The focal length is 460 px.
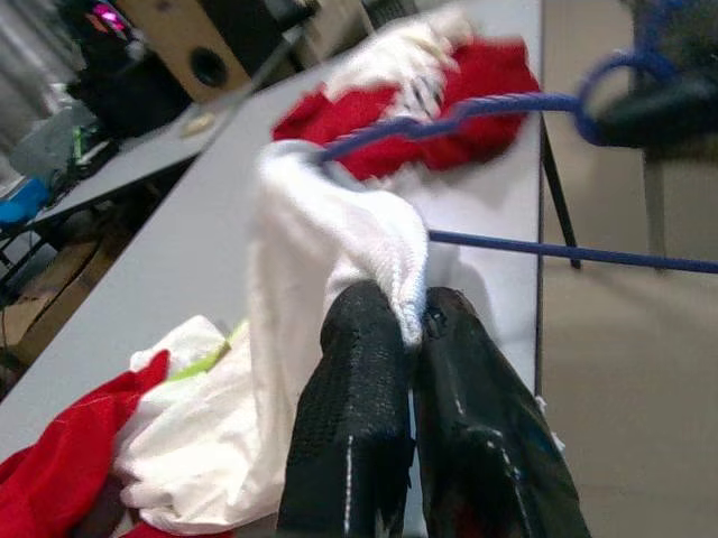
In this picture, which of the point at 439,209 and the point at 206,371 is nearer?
the point at 206,371

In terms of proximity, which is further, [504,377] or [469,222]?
[469,222]

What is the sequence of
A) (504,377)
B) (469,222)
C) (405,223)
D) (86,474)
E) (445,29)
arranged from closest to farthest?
1. (504,377)
2. (405,223)
3. (86,474)
4. (469,222)
5. (445,29)

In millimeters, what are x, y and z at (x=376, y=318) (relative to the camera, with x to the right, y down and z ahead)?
(2, 8, 73)

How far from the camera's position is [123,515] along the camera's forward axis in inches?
13.04

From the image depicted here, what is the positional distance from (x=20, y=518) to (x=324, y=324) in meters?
0.28

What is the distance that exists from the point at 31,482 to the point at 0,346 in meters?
1.15

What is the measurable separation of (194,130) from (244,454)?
0.96 metres

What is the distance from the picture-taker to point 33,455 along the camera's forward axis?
1.048ft

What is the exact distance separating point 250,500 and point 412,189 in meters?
0.34

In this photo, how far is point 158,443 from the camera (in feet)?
1.09

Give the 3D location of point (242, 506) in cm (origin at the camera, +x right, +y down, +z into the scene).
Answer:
(-7.2, 14.2, 27.4)

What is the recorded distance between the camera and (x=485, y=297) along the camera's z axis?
355mm

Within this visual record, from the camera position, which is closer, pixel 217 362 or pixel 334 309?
pixel 334 309

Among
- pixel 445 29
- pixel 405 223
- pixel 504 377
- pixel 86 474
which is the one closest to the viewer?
pixel 504 377

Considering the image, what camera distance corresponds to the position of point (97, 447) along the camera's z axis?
32.6 centimetres

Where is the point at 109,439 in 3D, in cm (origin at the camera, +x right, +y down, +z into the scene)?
(-18.7, 12.5, 33.5)

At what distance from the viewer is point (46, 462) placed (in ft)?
1.03

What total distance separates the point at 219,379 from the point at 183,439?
0.05m

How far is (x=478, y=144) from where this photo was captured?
0.45m

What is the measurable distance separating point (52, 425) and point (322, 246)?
1.057 ft

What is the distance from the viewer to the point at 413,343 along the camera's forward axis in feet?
0.24

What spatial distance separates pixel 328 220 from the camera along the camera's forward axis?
0.12 metres
